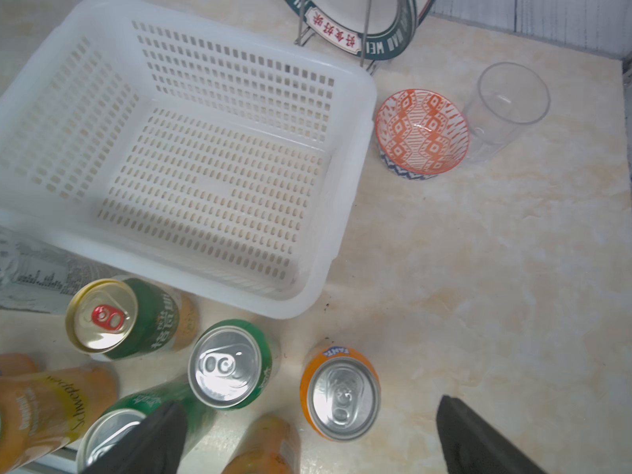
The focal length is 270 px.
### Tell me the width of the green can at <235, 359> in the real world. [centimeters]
About 6.0cm across.

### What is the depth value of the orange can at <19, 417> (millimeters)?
Approximately 192mm.

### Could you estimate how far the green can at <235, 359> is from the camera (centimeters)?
19.9cm from the camera.

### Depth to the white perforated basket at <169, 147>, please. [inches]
Roughly 14.4in.

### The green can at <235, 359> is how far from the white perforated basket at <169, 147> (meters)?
The distance is about 0.302m.

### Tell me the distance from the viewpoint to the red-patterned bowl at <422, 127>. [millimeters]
Depth: 370mm.

